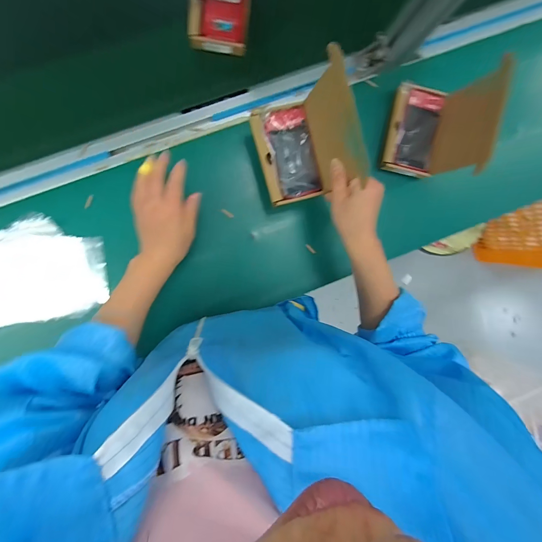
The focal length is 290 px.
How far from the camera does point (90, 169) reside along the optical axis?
45.9cm

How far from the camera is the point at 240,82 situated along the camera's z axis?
567 millimetres

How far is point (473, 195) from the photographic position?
53.9 centimetres

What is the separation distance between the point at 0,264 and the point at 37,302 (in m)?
0.095

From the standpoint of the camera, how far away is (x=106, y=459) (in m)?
0.157

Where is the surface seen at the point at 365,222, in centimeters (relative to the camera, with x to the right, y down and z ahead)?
(11.6, -5.9, 35.9)

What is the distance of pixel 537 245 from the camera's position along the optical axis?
121.1 cm

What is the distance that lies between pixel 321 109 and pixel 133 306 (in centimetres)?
35.1

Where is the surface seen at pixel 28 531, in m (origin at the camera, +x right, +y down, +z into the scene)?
(-0.116, 0.124, 0.140)

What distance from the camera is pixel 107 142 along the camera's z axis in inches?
18.22

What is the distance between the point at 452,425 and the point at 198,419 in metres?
0.168

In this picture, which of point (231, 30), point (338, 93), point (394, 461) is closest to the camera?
point (394, 461)

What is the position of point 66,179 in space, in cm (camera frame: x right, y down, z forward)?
(-31.8, -14.3, 45.8)

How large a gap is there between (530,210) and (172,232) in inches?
56.46

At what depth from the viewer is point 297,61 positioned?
1.846 ft

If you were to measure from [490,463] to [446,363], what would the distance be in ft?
0.416

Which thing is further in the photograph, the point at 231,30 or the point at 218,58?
the point at 218,58

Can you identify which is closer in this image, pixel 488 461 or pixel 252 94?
pixel 488 461

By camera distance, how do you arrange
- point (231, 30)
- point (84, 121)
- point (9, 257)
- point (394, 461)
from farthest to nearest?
point (84, 121) > point (9, 257) > point (231, 30) > point (394, 461)

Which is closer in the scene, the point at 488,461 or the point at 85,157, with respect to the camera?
the point at 488,461

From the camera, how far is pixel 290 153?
0.420 m

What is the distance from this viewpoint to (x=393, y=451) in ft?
0.550

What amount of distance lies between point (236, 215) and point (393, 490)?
1.345 feet
